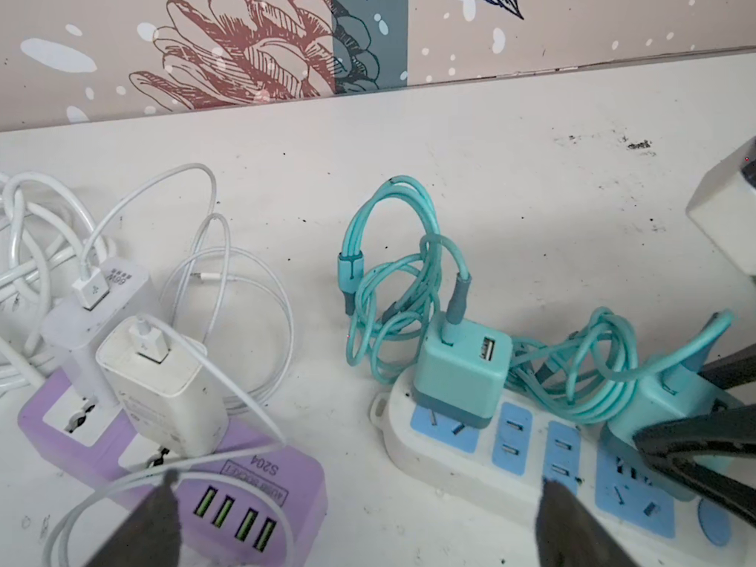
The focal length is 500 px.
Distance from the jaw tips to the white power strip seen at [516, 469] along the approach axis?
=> 101 mm
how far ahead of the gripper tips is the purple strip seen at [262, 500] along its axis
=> 84 mm
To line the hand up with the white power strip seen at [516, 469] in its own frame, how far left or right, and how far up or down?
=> right 78 mm; down 120 mm
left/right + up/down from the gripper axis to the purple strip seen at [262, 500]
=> left 41 mm; down 118 mm
